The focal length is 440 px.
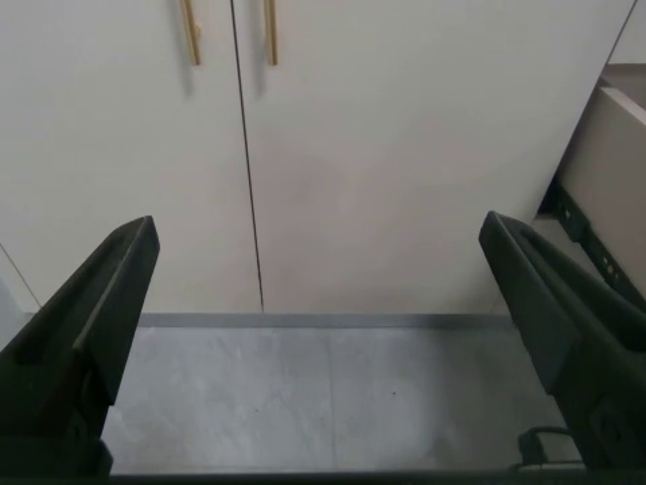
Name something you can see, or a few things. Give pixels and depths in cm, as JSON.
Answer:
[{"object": "cabinet doors", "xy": [250, 135], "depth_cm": 52.1}]

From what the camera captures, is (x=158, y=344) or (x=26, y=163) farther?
(x=158, y=344)

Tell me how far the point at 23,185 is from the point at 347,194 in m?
0.433

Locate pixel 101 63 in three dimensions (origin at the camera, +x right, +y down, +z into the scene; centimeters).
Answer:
(-23.8, -19.2, 45.2)

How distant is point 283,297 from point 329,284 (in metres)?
0.080

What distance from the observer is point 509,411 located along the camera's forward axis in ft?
2.497

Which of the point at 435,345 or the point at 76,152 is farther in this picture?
the point at 435,345

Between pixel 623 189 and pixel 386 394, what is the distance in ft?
1.556

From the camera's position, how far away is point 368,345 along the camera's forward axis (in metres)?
0.836

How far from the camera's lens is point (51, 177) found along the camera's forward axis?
54.5 centimetres

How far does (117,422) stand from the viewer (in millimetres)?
702

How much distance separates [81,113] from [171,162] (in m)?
0.115

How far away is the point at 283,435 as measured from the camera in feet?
2.318

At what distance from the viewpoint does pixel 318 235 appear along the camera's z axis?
2.097ft

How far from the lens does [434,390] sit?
0.780m

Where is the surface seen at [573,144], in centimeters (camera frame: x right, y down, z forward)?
(30.3, -11.9, 55.6)

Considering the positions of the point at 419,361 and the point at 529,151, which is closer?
the point at 529,151

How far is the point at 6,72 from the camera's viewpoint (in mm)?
451
